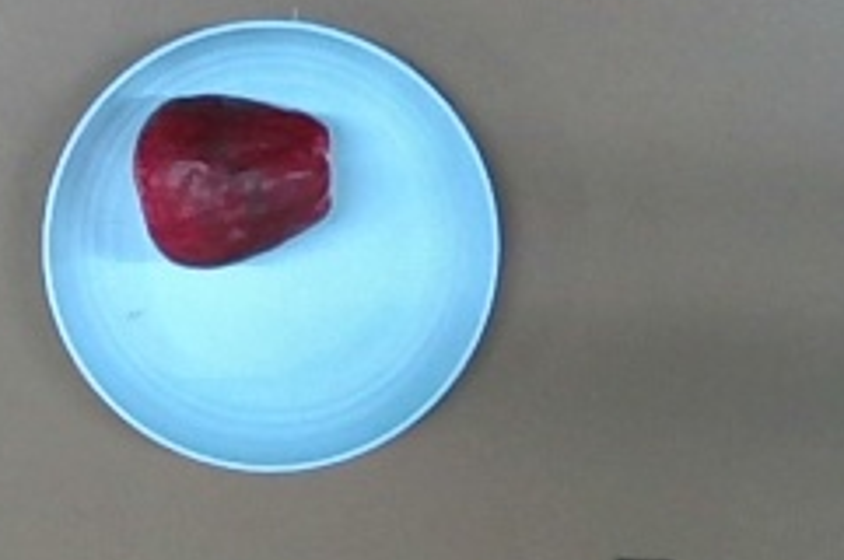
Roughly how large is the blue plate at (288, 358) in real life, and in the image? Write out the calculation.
True size ≈ 19.8 cm
Edge pixels: (47, 246), (499, 246)
Size in the image = 499 − 47 = 452 px
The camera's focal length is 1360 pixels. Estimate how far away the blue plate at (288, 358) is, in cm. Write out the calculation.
Distance = focal length × true size / size in the image = 1360 × 19.8 / 452 = 59.6 cm
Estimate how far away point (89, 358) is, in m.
0.600
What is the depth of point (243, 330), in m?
0.613
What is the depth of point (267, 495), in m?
0.627
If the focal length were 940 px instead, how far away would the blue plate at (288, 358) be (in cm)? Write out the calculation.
Distance = focal length × true size / size in the image = 940 × 19.8 / 452 = 41.2 cm
